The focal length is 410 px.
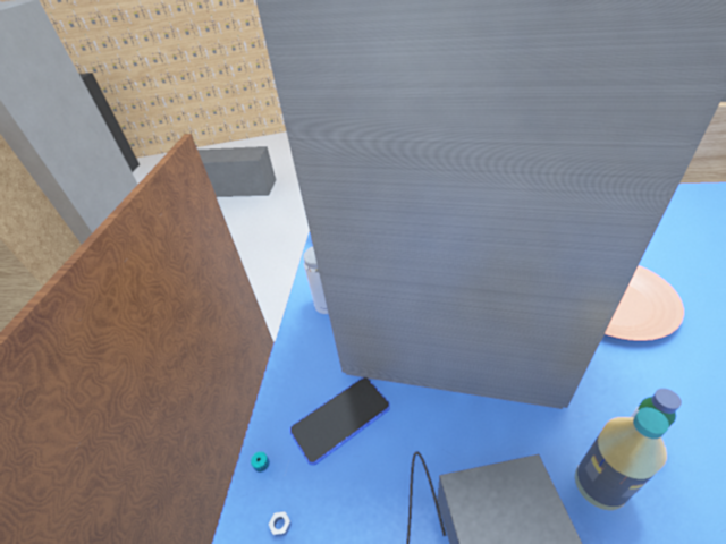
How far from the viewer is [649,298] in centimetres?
79.4

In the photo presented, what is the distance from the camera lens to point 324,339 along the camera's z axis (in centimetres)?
80.3

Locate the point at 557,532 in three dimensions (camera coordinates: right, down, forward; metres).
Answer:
(0.220, 0.294, 0.459)

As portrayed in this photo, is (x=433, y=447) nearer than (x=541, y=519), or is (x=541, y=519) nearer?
(x=541, y=519)

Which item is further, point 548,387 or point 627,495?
point 548,387

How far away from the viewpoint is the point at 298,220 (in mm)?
2748

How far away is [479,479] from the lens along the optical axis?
1.661 feet

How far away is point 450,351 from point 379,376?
0.16 meters

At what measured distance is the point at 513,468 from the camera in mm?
512

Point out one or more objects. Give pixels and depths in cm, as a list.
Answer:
- phone [338, 419]: 66.8 cm
- bottle [623, 459]: 46.5 cm
- nut [276, 520]: 57.0 cm

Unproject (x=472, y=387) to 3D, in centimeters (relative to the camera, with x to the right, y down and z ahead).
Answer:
(18.1, 19.0, 67.1)

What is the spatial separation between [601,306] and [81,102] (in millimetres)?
2031

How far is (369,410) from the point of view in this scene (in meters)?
0.68

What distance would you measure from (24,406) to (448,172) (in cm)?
72.8

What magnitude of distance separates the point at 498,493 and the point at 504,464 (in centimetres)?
3.7

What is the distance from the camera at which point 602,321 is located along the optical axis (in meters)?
0.51

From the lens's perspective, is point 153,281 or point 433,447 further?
point 153,281

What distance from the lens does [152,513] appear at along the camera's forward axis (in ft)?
3.10
